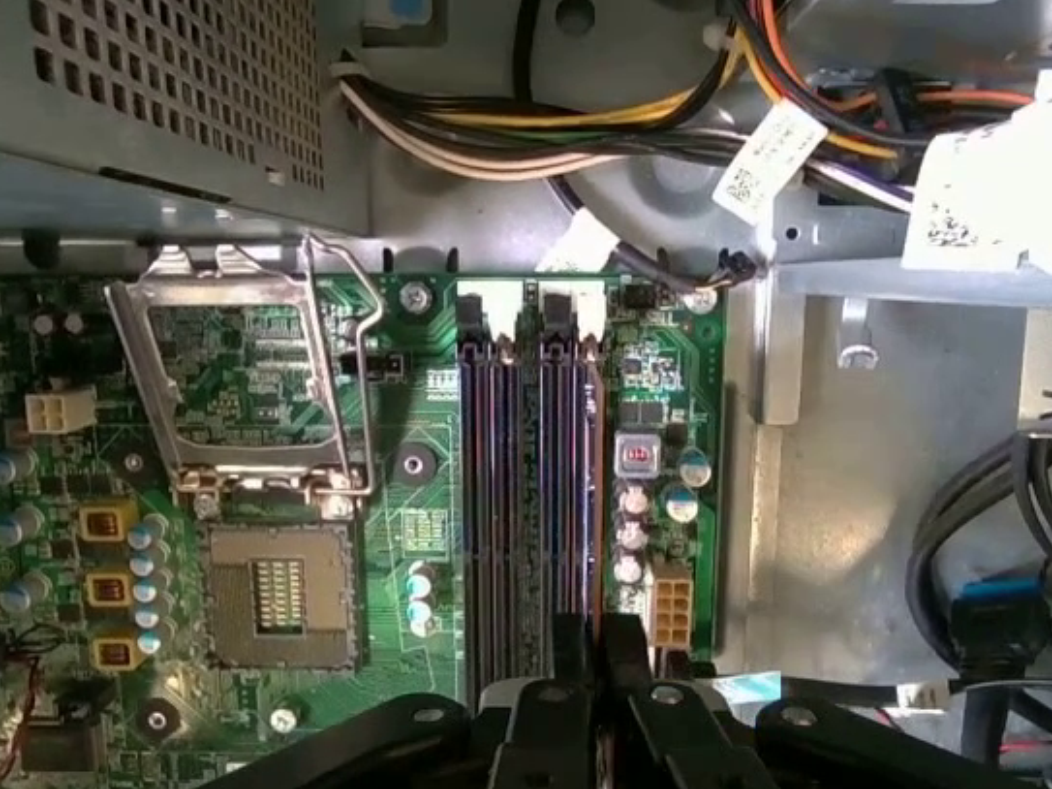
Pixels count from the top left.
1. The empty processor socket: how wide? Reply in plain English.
The empty processor socket is roughly 38 millimeters across.
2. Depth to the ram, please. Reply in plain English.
The ram is at a depth of 195 millimeters.
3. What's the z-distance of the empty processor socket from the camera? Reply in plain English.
The empty processor socket has a depth from the camera of 209 millimeters.
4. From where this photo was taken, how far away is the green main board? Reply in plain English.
The photo places the green main board at a depth of 208 millimeters.
